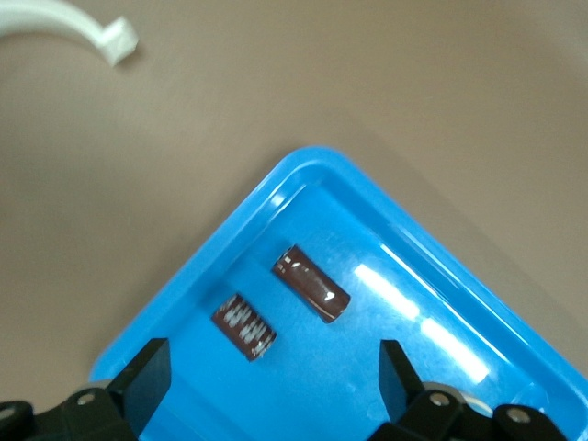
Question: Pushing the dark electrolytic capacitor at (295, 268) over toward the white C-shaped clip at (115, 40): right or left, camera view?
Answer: Left.

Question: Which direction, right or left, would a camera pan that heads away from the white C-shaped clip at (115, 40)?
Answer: Right.

